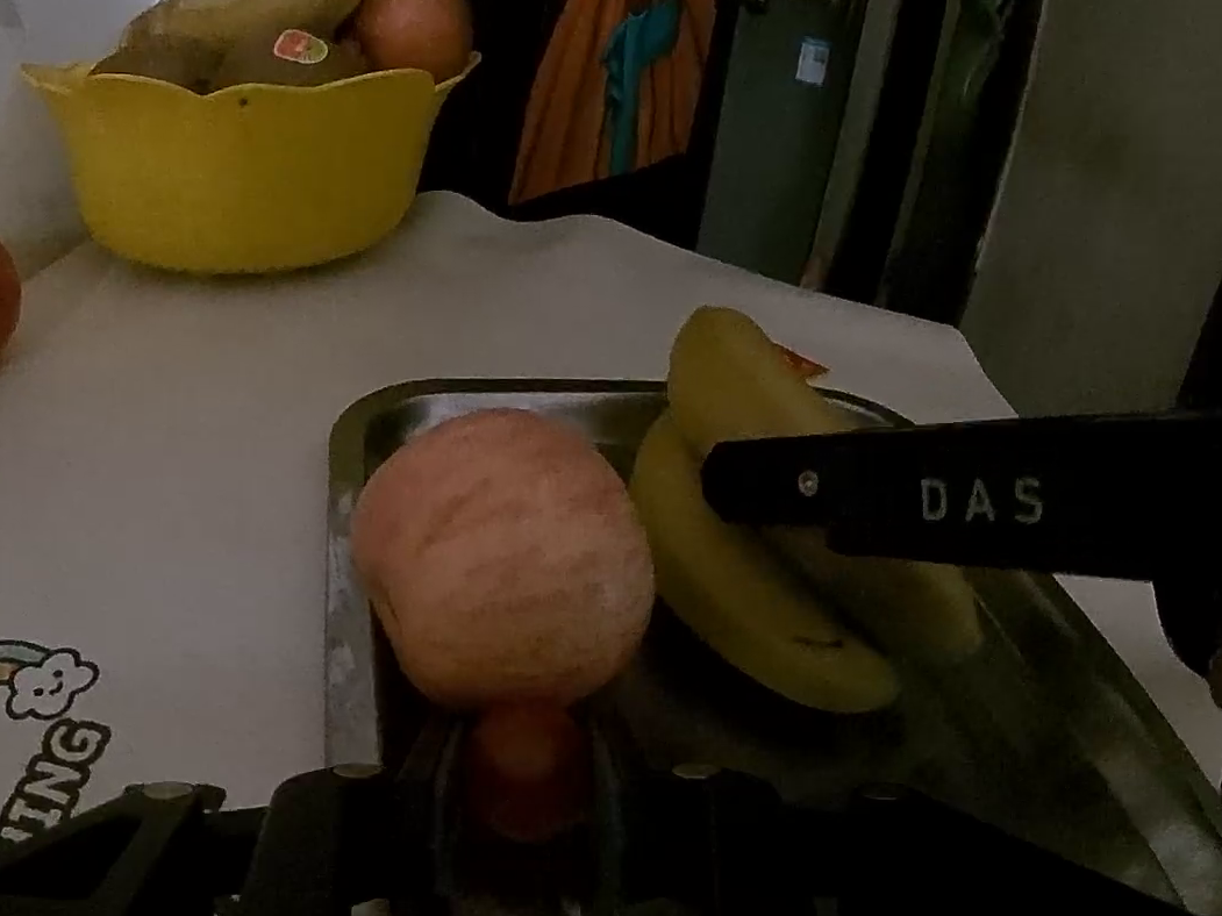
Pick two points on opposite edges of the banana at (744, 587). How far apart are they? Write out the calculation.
True size ≈ 2.7 cm
Opposite edges: (695, 631), (776, 560)
Apparent size = √((776 - 695)² + (631 - 560)²) = 108 px
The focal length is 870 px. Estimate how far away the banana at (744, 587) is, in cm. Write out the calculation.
Distance = focal length × true size / apparent size = 870 × 2.7 / 108 = 21.8 cm
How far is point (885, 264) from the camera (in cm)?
218.5
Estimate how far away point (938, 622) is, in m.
0.19
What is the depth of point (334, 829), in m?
0.09
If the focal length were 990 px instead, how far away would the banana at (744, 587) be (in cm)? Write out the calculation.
Distance = focal length × true size / apparent size = 990 × 2.7 / 108 = 24.8 cm
